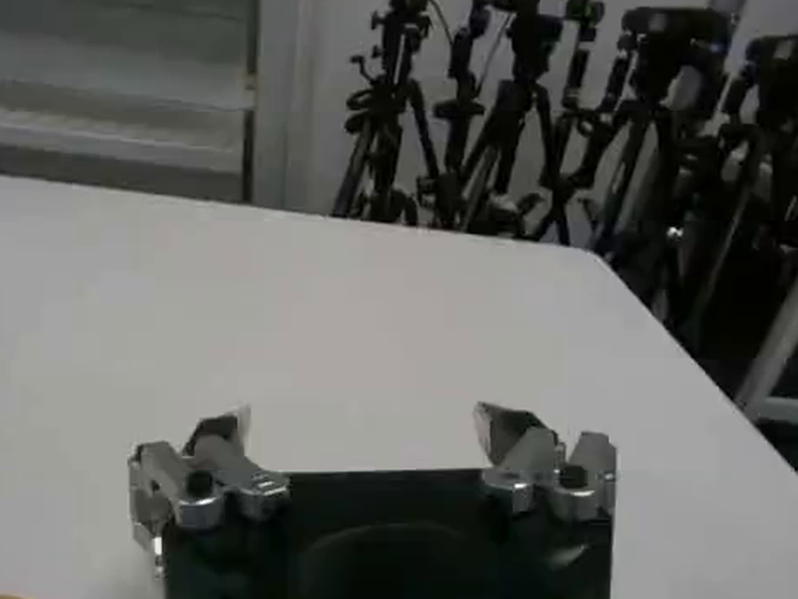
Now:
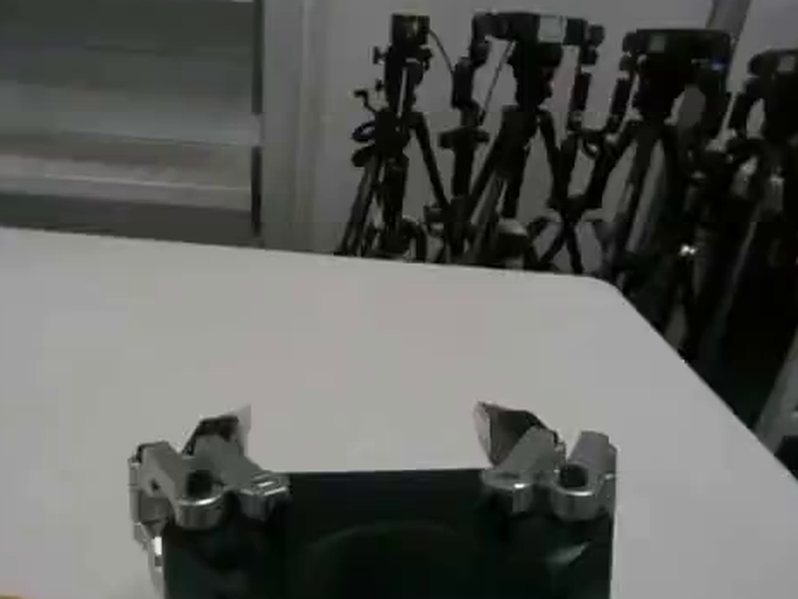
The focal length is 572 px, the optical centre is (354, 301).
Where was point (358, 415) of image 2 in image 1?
[343, 371]
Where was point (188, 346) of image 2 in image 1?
[176, 299]
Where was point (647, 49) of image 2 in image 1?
[647, 28]
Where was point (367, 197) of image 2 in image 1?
[359, 166]
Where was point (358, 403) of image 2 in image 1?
[344, 360]
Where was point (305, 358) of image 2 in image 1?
[292, 315]
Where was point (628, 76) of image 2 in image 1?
[626, 55]
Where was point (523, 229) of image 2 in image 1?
[514, 206]
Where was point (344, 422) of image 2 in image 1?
[329, 377]
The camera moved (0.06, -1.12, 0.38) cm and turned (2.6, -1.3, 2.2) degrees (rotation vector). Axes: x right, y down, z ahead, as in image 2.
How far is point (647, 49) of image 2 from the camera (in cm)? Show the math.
Match in image 1: (647, 28)
Lens distortion: small
With the camera's turn undone = (647, 28) rotated by (-2.6, 1.3, -2.2) degrees = (647, 45)
Disparity in y = 45 − 49 = -4 px, too small to triangulate
Estimated depth ≈ 114.0 cm
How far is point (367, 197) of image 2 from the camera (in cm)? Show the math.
Match in image 1: (359, 166)
Lens distortion: small
With the camera's turn undone = (359, 166) rotated by (-2.6, 1.3, -2.2) degrees = (367, 193)
Disparity in y = 193 − 197 = -4 px, too small to triangulate
Estimated depth ≈ 116.8 cm
